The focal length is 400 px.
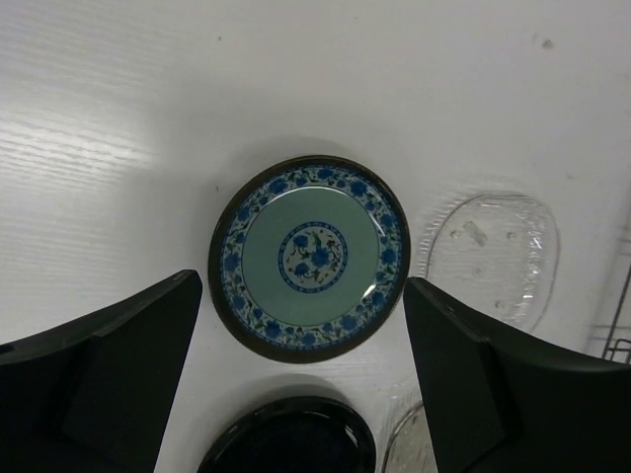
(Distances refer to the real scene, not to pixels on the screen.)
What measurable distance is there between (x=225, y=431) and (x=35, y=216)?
0.190 meters

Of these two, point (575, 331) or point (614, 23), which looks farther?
point (575, 331)

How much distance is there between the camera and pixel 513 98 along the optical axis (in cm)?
32.7

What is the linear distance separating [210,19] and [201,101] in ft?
0.160

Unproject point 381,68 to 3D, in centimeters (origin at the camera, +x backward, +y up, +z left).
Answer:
(-28.3, 12.0, -4.7)

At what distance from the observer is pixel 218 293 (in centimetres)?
26.2

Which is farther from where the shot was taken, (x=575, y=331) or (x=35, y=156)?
(x=575, y=331)

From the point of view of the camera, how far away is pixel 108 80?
0.229 m

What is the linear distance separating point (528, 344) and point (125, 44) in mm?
251

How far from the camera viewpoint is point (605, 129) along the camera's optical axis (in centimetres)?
37.0

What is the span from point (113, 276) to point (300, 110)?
162 mm

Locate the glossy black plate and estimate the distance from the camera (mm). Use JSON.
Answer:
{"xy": [288, 442], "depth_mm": 308}

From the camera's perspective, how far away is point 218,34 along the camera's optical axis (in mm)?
244

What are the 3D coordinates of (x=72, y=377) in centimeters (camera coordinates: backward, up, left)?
(-7.4, -2.6, 4.6)

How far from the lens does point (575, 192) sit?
0.373 meters

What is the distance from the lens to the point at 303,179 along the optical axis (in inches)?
10.74

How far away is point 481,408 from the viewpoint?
0.079 meters

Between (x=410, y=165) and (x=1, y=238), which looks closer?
(x=1, y=238)

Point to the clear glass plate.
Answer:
(490, 255)

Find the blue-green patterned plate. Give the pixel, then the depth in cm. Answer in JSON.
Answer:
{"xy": [311, 257], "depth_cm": 29.1}
